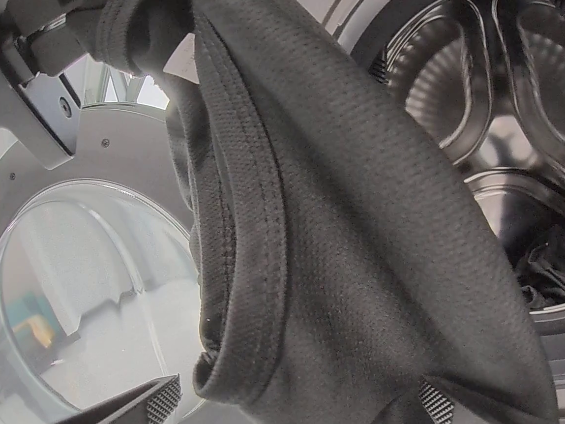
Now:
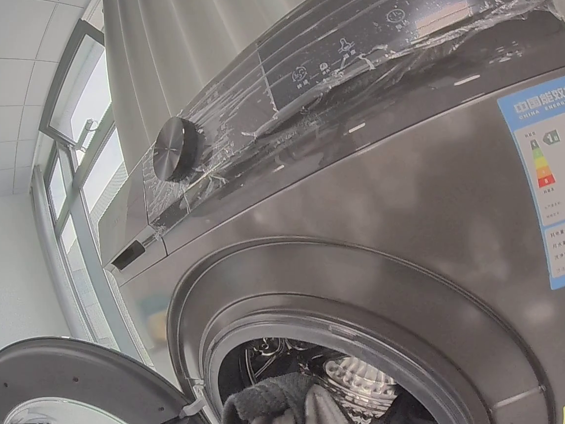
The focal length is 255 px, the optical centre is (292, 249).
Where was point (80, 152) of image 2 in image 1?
hidden
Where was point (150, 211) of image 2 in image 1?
out of view
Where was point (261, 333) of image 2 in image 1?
out of view
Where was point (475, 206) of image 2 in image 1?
out of view
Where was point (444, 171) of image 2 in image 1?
out of view
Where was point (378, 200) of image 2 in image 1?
out of view
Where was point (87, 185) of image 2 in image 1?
[141, 96]
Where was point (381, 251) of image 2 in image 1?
out of view
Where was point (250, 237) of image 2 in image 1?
out of view
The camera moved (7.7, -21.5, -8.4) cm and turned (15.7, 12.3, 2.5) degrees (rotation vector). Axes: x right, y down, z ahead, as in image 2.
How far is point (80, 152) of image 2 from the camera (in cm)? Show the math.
In image 1: hidden, so can't triangulate
Depth by eye ~ 183.7 cm
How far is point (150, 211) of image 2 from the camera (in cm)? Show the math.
In image 1: out of view, so can't triangulate
Depth by eye ~ 24.9 cm
